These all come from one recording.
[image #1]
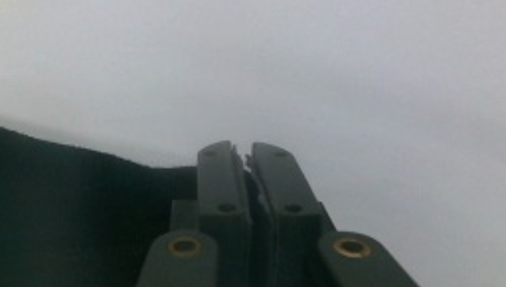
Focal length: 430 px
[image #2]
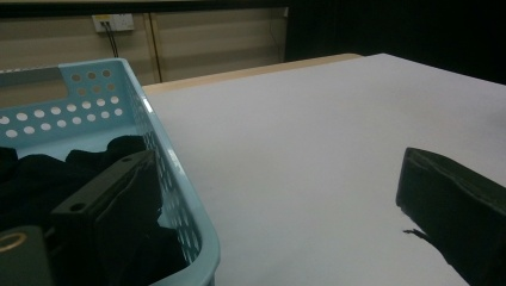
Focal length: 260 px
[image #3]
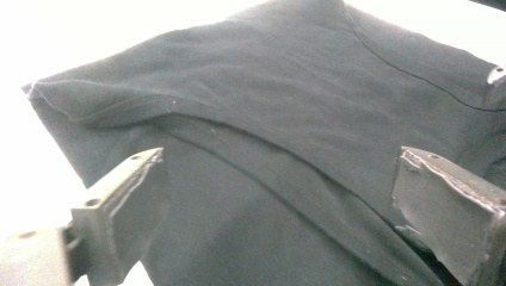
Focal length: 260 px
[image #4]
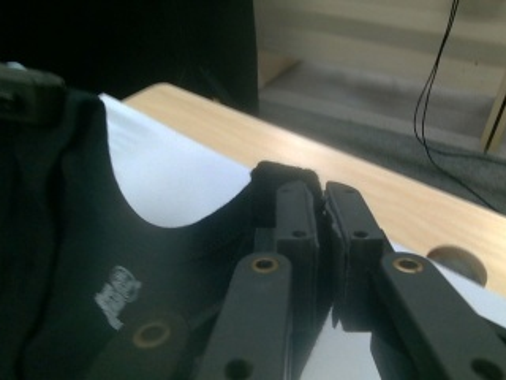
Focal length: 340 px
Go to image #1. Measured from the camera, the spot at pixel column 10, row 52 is 7.4 inches away.
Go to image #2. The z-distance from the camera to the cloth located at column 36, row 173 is 7.1 inches.
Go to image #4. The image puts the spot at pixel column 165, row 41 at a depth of 56.3 inches.
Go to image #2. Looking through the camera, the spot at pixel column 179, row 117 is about 14.0 inches away.
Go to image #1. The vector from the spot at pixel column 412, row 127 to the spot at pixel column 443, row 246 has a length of 1.9 inches.
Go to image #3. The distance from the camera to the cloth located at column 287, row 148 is 7.6 inches.
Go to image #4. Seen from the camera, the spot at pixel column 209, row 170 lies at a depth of 15.5 inches.
